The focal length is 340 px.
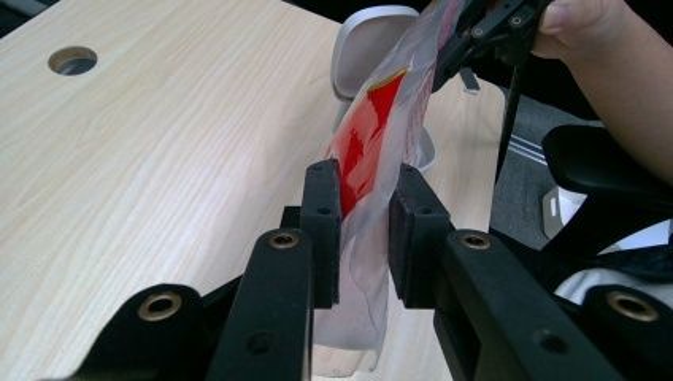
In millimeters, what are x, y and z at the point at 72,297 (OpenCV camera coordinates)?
(-211, 87, 274)

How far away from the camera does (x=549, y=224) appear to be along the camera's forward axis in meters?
1.14

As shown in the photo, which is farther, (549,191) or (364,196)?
(549,191)

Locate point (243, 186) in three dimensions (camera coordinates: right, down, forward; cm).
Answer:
(-9.3, -0.3, 35.1)

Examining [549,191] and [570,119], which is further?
[570,119]

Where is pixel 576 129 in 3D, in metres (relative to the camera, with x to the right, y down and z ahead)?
(0.285, -0.071, 0.401)

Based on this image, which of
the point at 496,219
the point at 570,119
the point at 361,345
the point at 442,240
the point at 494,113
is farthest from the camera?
the point at 570,119

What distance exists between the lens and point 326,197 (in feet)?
0.30

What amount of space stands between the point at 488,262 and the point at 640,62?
367 millimetres

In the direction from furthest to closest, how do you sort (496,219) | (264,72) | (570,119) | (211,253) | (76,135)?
(570,119)
(496,219)
(264,72)
(76,135)
(211,253)

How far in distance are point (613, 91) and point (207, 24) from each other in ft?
1.58

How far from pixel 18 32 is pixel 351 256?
524mm

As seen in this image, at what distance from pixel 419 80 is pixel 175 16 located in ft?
1.56

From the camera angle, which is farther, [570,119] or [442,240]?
[570,119]

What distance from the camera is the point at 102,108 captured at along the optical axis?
0.37 m

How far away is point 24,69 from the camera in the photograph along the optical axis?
376 millimetres

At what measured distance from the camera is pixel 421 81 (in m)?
0.10

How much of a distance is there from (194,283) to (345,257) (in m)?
0.24

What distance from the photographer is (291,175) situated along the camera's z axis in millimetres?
368

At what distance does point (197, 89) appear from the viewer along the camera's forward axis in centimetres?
40.3

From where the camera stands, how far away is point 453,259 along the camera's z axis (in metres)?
0.07

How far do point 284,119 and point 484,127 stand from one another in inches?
10.48

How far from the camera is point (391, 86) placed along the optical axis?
11.0 cm
